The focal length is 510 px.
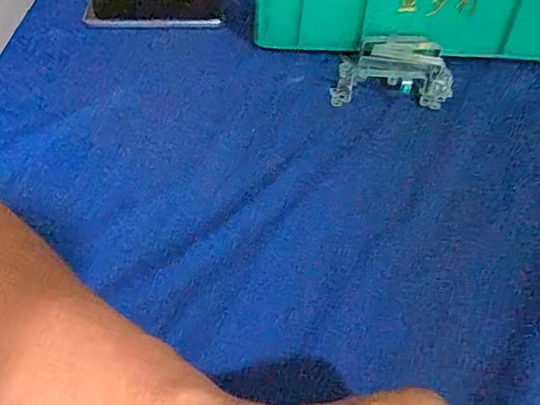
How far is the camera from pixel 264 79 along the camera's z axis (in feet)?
1.873

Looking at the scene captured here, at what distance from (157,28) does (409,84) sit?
303 mm

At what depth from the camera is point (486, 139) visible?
0.520m

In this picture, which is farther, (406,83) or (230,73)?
(230,73)

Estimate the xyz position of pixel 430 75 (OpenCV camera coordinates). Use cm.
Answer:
(15.2, -12.0, 48.2)

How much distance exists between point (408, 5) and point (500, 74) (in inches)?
4.83

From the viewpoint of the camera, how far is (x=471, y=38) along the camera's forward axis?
0.543 metres

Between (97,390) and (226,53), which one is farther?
(226,53)

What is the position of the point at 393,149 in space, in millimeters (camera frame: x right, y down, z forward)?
(133, -57, 545)

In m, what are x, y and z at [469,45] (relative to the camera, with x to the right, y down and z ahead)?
(0.216, -0.170, 0.548)

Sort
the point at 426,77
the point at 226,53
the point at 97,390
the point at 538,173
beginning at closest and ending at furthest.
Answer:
the point at 97,390 → the point at 426,77 → the point at 538,173 → the point at 226,53

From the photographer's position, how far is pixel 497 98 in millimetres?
524

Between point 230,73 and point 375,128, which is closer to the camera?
point 375,128

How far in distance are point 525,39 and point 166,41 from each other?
1.318 ft

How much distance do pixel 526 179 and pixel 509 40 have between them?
0.150m

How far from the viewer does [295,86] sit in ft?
1.813

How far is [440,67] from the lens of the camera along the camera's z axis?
48.4cm

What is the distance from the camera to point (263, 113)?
1.921 feet

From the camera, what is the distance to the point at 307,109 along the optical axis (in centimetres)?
55.2

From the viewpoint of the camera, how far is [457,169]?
21.24 inches

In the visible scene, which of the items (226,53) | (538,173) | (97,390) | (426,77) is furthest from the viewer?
(226,53)

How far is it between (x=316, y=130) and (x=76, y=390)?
40.4cm

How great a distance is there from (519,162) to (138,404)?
0.469m
